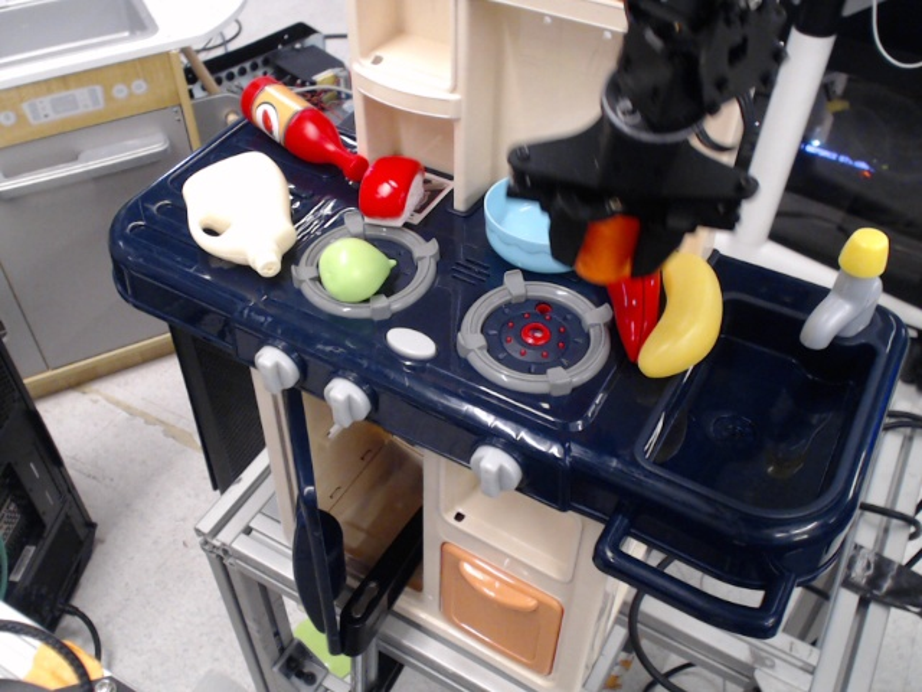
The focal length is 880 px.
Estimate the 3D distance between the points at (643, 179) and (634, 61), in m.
0.057
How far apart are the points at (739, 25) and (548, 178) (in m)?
0.127
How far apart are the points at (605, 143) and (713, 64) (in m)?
0.069
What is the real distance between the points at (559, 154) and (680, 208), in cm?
5.7
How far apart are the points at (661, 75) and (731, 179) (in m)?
0.083
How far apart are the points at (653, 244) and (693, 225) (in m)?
0.021
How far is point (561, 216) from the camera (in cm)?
37.7
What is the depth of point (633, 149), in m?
0.335
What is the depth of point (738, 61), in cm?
28.7
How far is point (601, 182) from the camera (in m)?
0.357
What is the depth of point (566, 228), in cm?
38.5
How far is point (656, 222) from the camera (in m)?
0.378
